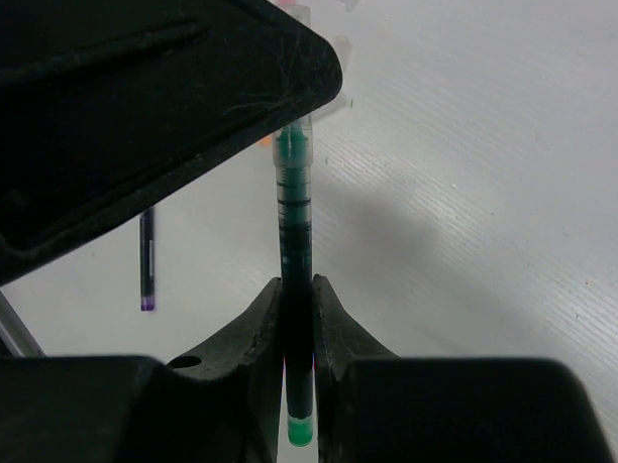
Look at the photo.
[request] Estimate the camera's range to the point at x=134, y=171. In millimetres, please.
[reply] About 69 millimetres
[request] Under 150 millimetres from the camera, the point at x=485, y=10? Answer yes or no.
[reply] No
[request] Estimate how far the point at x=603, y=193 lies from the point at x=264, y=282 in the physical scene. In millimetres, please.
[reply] About 216 millimetres
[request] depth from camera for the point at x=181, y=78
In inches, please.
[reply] About 2.9 inches
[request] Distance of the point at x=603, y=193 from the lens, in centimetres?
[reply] About 21.5 centimetres
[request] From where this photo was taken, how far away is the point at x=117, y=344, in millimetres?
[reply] About 334 millimetres
